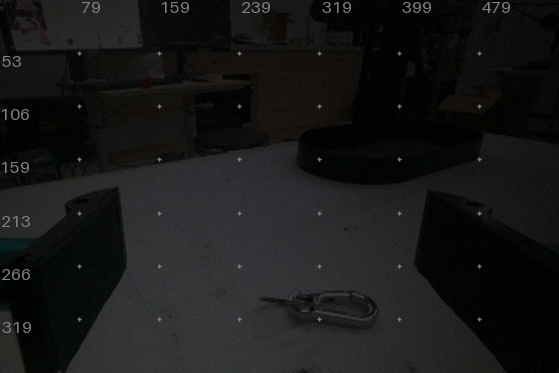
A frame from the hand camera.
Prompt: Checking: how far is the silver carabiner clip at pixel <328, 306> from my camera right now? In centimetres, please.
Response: Looking through the camera, the silver carabiner clip at pixel <328, 306> is about 19.5 cm away.

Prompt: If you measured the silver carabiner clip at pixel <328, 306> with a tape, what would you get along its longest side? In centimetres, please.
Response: The longest visible dimension of the silver carabiner clip at pixel <328, 306> is 6.5 cm.

